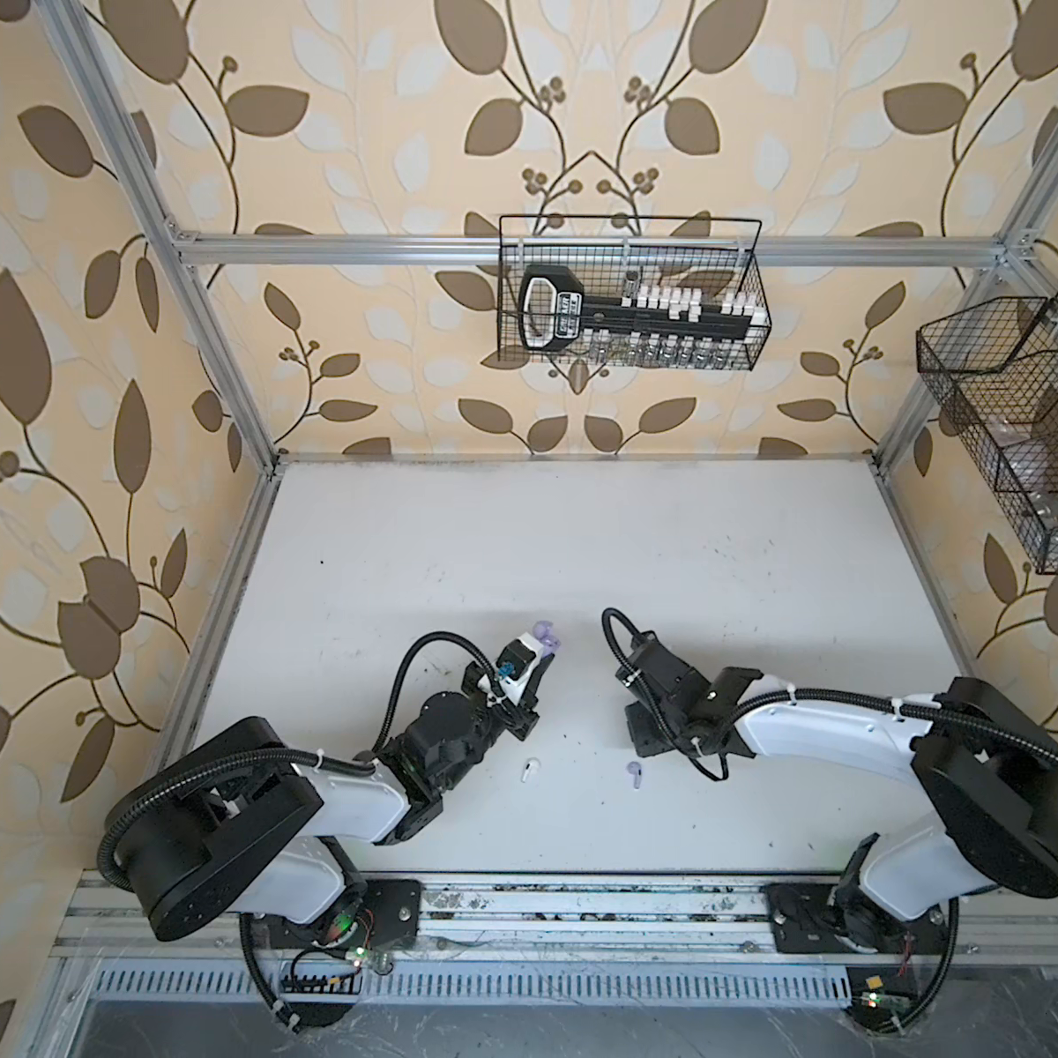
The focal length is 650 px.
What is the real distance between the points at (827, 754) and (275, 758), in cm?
45.3
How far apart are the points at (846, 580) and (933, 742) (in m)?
0.631
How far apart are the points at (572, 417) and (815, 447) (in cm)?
47.1
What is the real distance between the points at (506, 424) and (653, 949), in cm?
83.6
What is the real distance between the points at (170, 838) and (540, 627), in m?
0.467
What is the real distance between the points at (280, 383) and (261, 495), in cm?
23.1
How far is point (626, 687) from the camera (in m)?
0.713
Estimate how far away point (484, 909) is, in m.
0.765
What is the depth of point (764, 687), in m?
0.632
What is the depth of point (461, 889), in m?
0.782
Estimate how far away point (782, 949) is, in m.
0.736
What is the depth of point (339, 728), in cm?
74.2
